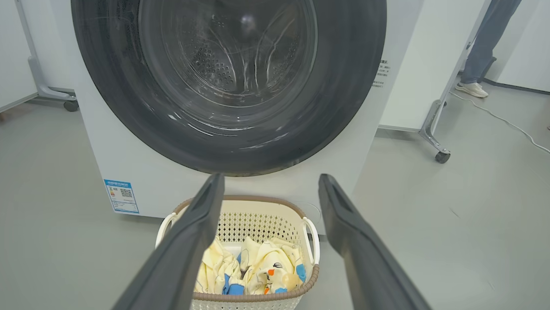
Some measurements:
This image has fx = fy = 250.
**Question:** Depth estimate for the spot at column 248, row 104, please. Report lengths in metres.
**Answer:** I'd estimate 0.481 metres.

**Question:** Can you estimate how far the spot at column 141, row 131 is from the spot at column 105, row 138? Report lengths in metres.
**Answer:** About 0.109 metres apart.

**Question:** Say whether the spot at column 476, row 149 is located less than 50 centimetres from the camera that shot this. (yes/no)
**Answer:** no

